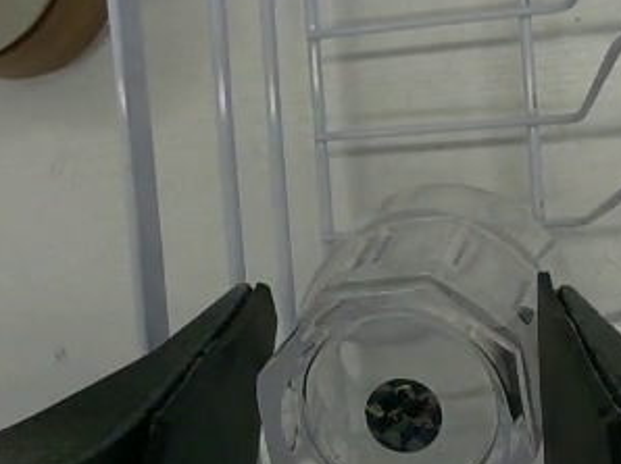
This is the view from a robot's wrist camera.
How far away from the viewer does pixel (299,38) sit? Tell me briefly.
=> 0.257 m, roughly.
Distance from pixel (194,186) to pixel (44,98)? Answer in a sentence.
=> It comes to 0.057 m.
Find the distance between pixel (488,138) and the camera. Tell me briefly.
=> Roughly 0.245 m from the viewpoint.
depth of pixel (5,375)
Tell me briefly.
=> Roughly 0.284 m.
